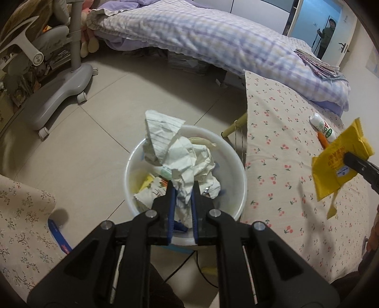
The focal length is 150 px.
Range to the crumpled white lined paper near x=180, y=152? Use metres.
Roughly 0.108 m from the viewpoint.
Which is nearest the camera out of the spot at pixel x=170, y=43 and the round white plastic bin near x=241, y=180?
The nearer one is the round white plastic bin near x=241, y=180.
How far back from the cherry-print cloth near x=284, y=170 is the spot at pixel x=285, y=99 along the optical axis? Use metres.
0.111 m.
